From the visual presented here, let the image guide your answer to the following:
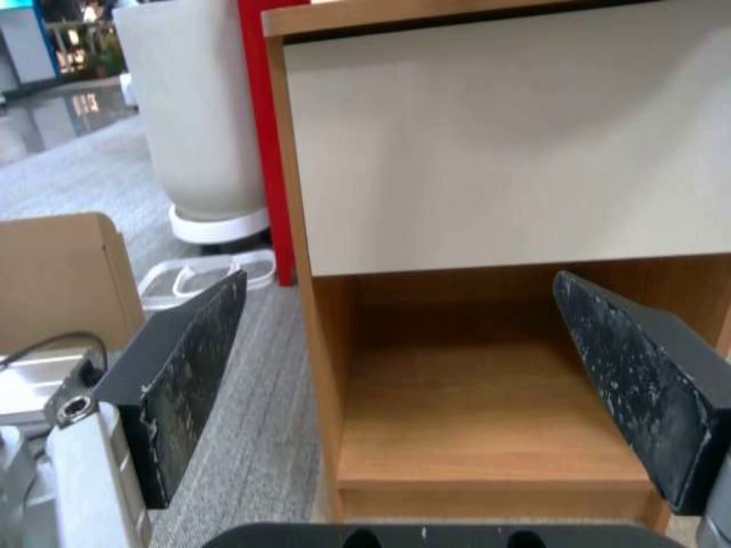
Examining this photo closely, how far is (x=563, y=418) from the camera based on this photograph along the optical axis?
0.473 m

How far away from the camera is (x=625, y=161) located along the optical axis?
27.9 cm

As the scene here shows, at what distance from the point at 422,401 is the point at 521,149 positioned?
311 mm

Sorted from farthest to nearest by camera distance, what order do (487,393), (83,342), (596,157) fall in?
(83,342)
(487,393)
(596,157)

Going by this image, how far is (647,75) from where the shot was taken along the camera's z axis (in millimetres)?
255

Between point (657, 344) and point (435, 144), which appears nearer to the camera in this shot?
point (657, 344)

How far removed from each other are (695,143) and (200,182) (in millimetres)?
926

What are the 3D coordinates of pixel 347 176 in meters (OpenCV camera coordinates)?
(-0.015, -0.059, 0.301)

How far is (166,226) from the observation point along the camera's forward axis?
4.144ft

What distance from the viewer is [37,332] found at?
0.761 m

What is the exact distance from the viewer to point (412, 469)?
0.440 m

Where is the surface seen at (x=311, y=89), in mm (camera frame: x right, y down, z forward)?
(-40, -103, 276)

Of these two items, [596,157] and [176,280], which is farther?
[176,280]

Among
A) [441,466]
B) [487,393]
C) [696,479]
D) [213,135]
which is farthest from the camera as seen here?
[213,135]

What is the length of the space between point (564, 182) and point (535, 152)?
0.031 metres

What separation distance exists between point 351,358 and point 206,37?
2.060 ft

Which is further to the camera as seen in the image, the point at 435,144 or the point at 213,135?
the point at 213,135

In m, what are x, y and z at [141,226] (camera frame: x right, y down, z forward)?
(-0.778, -0.123, 1.285)

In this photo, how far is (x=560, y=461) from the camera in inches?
16.99

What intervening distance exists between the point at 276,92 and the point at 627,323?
0.259 meters

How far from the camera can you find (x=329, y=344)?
0.416m

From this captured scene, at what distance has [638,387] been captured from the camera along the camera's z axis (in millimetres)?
89

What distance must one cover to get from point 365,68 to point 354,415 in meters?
0.347
